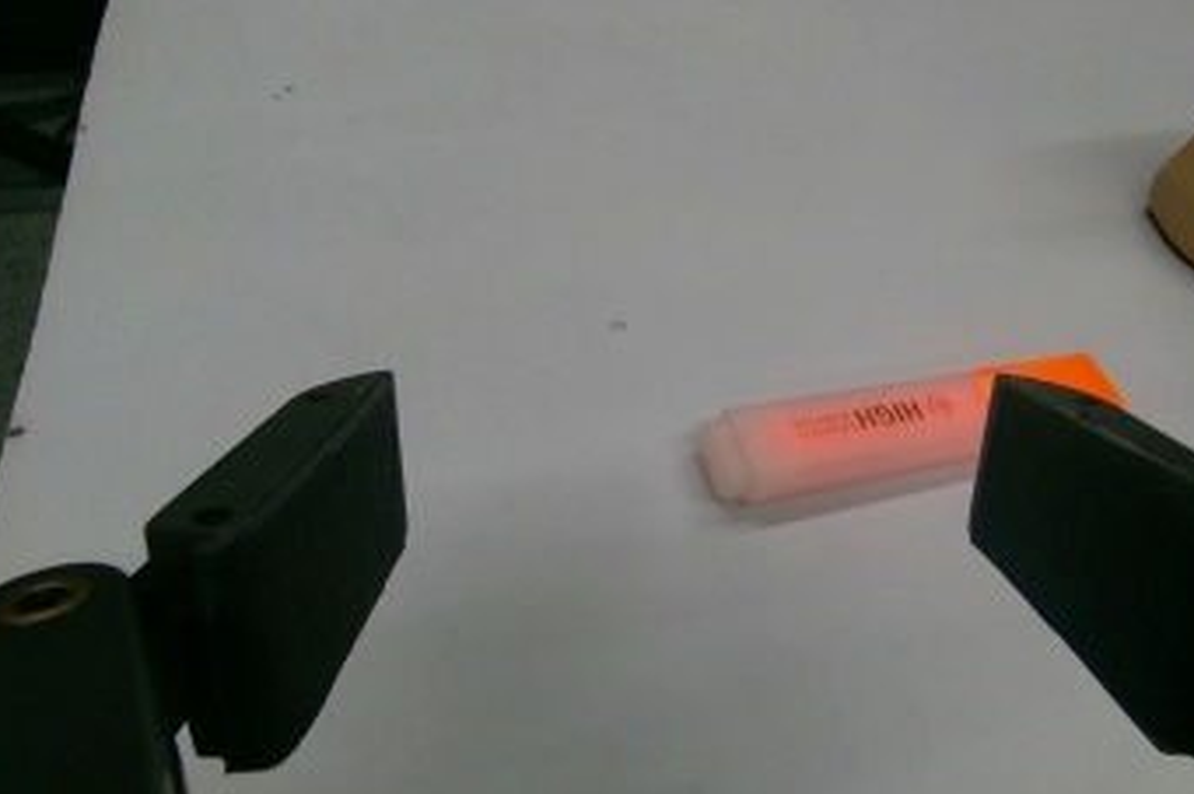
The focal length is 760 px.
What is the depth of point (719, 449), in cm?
19.0
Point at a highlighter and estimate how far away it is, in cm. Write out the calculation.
Pixel: (905, 428)
Edges: (903, 383), (920, 483)
Size in pixels = sqrt((920 - 903)^2 + (483 - 383)^2) = 101 px
Real size: about 2.7 cm
Distance from the camera = focal length * real size / size in pixels = 760 * 2.7 / 101 = 20.3 cm
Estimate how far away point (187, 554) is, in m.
0.065
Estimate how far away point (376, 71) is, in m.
0.283
